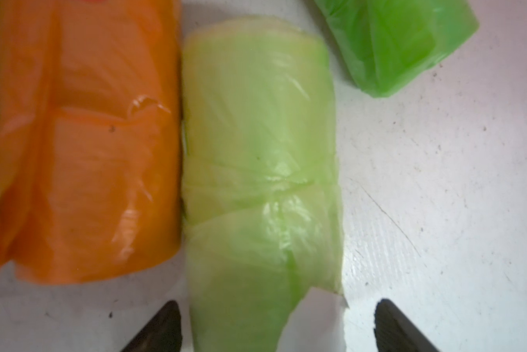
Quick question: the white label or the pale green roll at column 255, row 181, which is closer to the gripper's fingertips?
white label
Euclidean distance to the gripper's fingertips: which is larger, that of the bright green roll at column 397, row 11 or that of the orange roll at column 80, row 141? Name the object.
bright green roll
